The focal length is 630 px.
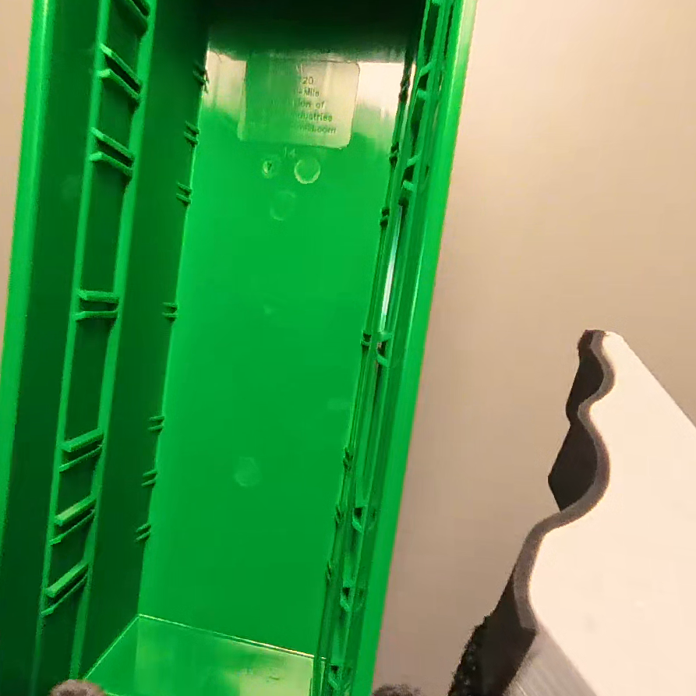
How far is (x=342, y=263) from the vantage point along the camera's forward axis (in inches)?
9.64

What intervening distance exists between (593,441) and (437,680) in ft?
0.63

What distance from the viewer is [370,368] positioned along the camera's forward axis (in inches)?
8.46

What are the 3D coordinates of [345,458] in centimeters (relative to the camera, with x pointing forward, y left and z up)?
(24.6, 0.3, -4.3)

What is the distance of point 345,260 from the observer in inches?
9.64

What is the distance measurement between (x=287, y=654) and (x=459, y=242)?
6.91 inches

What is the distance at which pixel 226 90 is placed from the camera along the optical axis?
0.24 meters

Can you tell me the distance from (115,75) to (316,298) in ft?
0.35

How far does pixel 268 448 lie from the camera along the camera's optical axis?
0.821 feet

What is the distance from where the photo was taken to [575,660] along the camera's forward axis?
0.07 meters

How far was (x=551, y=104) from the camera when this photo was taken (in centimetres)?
24.3

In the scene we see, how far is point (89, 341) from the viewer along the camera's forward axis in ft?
0.61

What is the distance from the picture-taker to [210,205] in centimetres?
24.7

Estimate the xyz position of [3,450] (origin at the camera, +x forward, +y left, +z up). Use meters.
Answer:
(0.151, 0.091, -0.027)

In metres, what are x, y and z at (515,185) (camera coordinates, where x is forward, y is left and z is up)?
(0.245, -0.058, 0.059)
